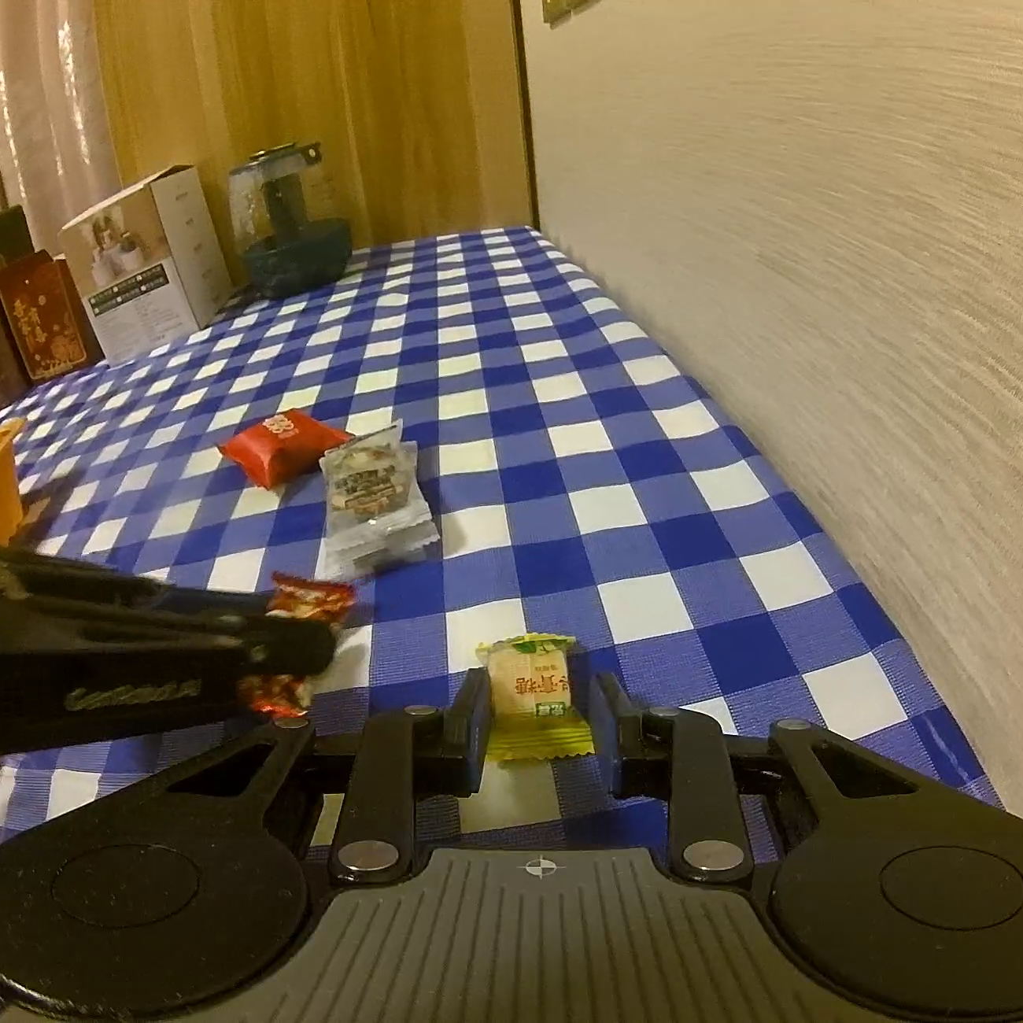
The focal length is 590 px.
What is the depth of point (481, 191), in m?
0.620
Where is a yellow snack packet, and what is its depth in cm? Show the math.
Location: (539, 722)
Opposite edges: (528, 633), (540, 759)
Apparent size = √((540 - 528)² + (759 - 633)²) = 127 px
True size ≈ 3.4 cm
Depth = focal length × true size / apparent size = 590 × 3.4 / 127 = 15.8 cm
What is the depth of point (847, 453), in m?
0.199
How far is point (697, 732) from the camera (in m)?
0.087
